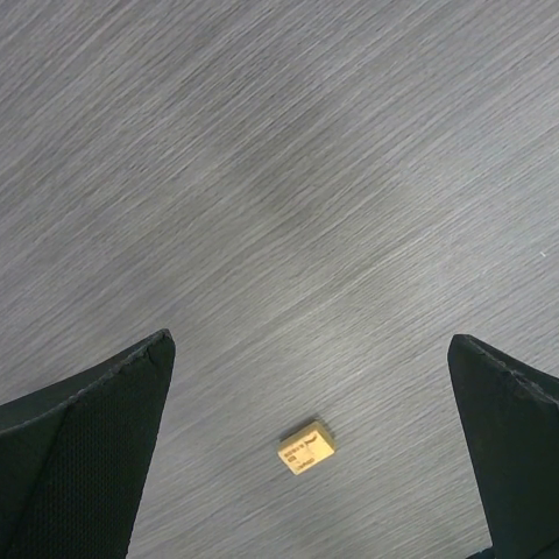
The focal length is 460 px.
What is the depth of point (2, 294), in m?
0.291
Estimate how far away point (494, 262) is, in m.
0.275
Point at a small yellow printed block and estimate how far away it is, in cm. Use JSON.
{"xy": [310, 445], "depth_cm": 30.0}
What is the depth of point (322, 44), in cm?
24.6
